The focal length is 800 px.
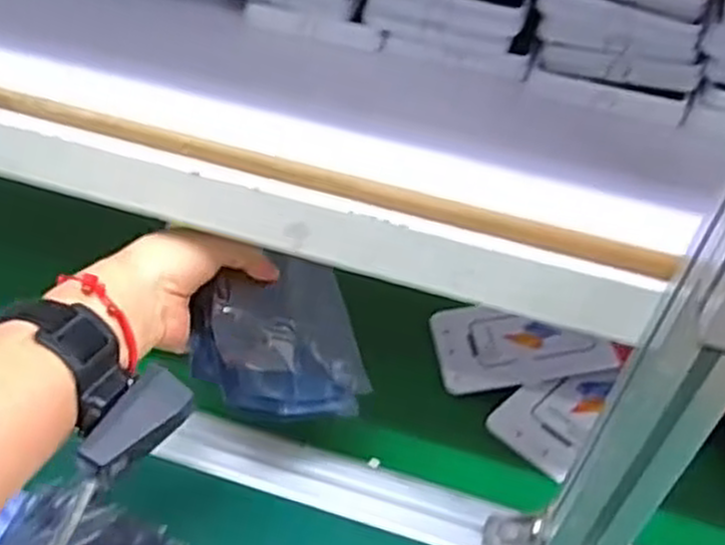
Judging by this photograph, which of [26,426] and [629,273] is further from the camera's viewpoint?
[629,273]

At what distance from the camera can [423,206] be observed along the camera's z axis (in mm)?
424

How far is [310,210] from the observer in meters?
0.43

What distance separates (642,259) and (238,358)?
0.736ft

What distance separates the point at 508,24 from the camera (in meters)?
0.49

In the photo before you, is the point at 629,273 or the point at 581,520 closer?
the point at 629,273

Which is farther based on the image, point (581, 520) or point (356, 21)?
point (356, 21)

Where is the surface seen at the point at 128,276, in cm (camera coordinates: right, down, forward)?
(-13.3, 0.3, 44.6)

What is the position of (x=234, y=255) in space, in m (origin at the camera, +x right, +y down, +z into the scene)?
(-0.082, -0.009, 0.505)

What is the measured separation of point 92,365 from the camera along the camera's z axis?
15.81 inches

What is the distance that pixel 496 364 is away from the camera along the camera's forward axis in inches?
24.56

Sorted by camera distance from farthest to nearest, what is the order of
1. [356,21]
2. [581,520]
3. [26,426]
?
[356,21] → [581,520] → [26,426]

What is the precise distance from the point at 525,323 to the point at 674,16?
0.833 feet

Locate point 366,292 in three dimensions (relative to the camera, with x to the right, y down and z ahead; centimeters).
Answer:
(0.1, 2.0, 69.3)

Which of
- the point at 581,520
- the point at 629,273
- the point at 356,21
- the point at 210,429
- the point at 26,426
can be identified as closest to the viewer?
the point at 26,426

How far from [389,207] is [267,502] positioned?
0.22 metres

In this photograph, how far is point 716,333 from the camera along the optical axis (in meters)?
0.32

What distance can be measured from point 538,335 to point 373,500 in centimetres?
19.3

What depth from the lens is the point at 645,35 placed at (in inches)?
18.74

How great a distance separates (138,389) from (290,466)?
7.05 inches

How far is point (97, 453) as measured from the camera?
1.280 feet

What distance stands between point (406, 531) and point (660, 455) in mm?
184

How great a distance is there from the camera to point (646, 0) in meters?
0.47
